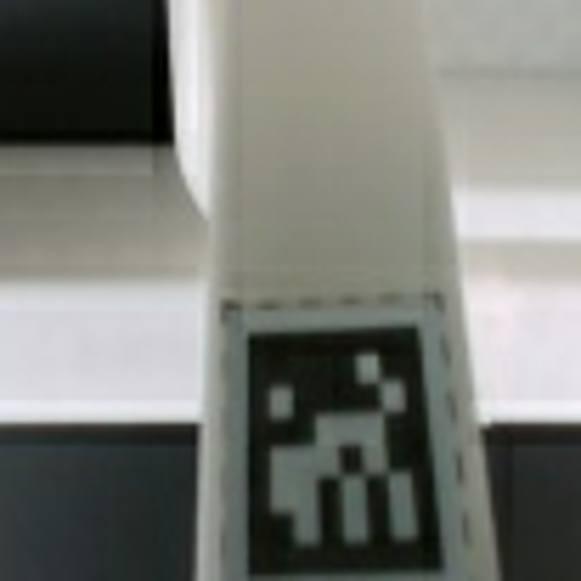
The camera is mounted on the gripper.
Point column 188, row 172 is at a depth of 18.6cm.
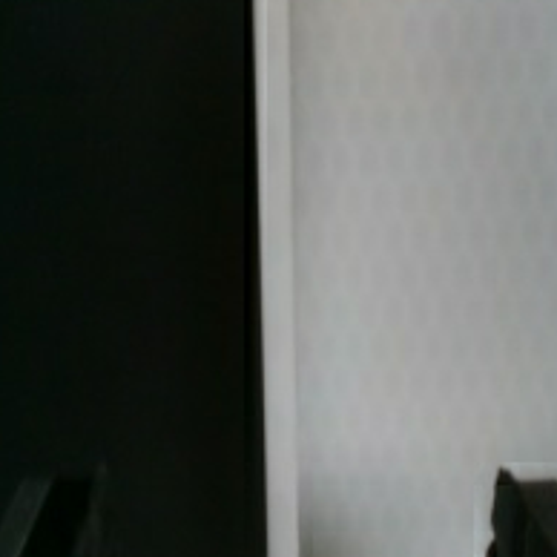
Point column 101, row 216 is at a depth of 12.4cm.
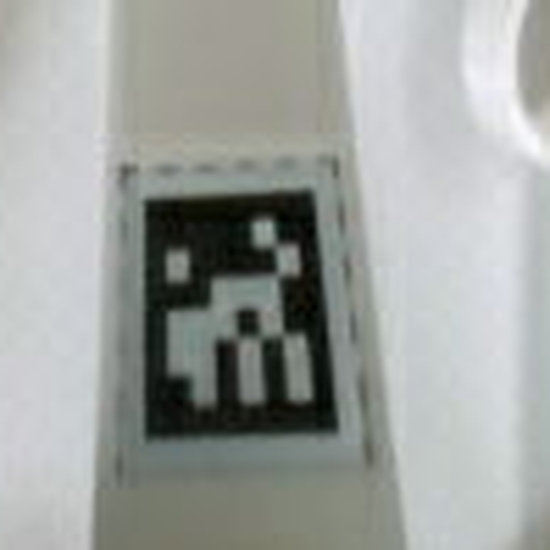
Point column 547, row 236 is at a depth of 25.2cm.
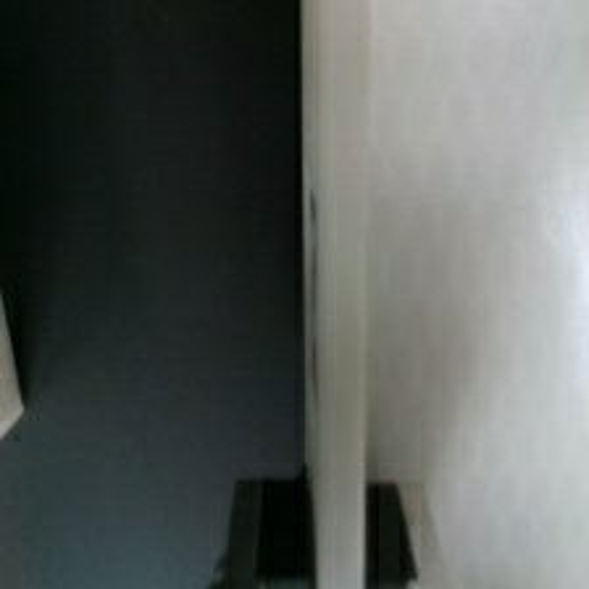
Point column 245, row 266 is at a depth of 9.8cm.
